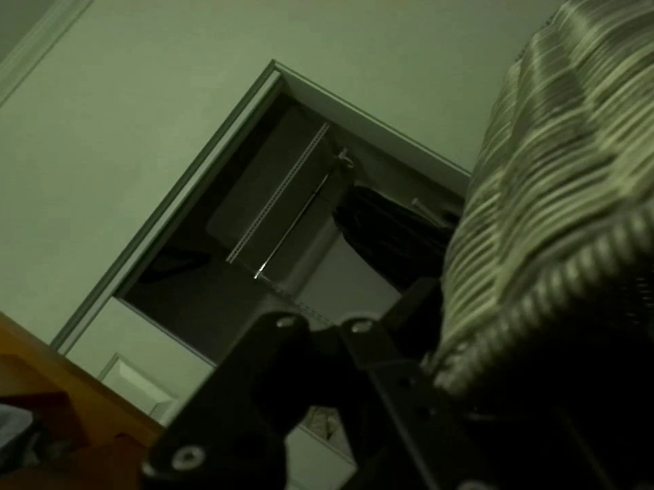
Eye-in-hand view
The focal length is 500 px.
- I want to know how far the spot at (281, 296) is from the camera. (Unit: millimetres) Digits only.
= 1922
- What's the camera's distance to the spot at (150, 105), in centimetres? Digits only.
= 148.5
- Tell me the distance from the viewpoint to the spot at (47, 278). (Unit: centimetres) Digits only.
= 139.6
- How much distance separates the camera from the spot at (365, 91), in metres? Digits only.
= 1.407
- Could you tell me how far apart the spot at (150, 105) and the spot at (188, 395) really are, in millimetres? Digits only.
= 835
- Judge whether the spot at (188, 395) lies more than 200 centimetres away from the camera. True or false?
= False.
